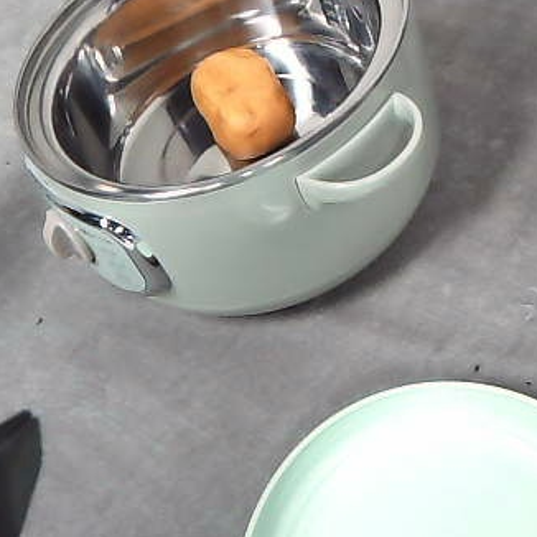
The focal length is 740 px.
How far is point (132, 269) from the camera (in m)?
0.409
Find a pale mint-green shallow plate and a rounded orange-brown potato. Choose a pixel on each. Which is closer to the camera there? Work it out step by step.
Pale mint-green shallow plate: pixel (409, 529), depth ≈ 36.8 cm
Rounded orange-brown potato: pixel (241, 99), depth ≈ 44.7 cm
Compare the depths: 36.8 < 44.7
Closer: pale mint-green shallow plate
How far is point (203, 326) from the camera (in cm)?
47.7
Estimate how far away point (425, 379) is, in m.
0.416
